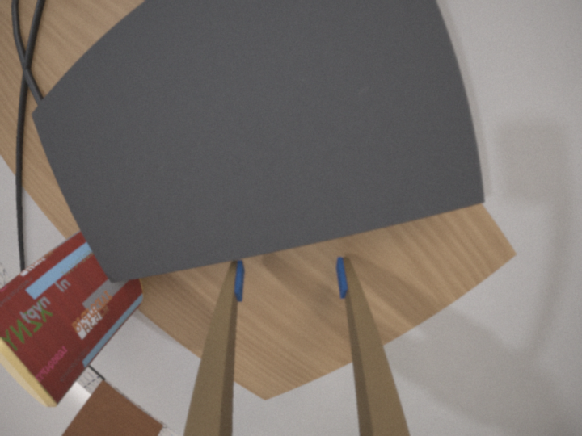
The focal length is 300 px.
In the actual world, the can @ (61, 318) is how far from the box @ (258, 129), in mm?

~142 mm

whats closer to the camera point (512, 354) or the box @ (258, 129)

The box @ (258, 129) is nearer.

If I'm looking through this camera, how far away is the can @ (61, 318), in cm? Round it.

About 12 cm from the camera.

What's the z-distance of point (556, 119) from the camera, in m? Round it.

0.09 m.

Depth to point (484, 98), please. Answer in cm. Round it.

It's about 10 cm away.

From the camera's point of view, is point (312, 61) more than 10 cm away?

no

